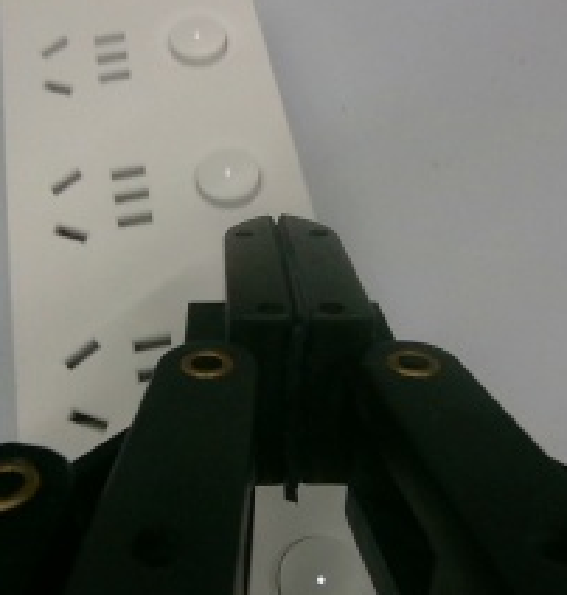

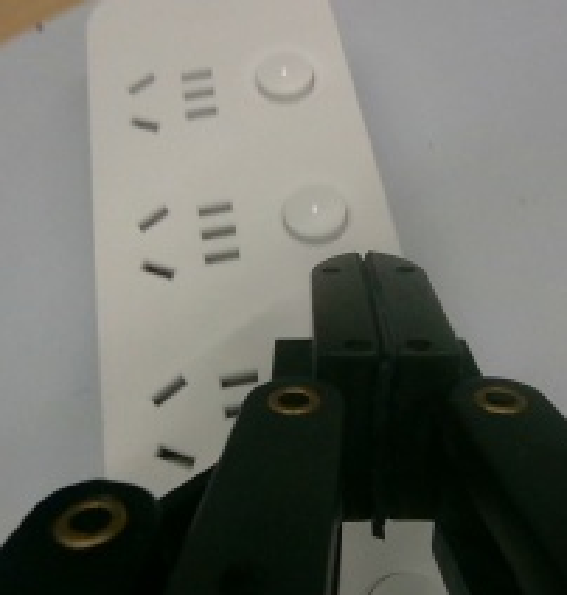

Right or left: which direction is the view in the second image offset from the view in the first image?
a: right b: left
b
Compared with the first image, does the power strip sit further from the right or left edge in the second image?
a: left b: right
a
